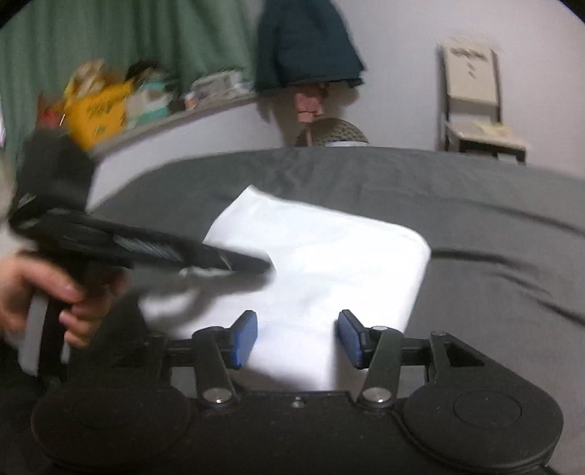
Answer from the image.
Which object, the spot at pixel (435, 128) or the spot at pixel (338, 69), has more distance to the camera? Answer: the spot at pixel (435, 128)
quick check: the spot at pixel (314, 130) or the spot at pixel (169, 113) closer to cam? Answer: The spot at pixel (169, 113) is the nearer one.
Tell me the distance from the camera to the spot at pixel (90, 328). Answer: Around 15.6 centimeters.
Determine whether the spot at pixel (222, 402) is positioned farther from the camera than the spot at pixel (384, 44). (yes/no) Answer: no
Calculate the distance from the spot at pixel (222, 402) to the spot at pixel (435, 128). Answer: approx 173.3 centimeters
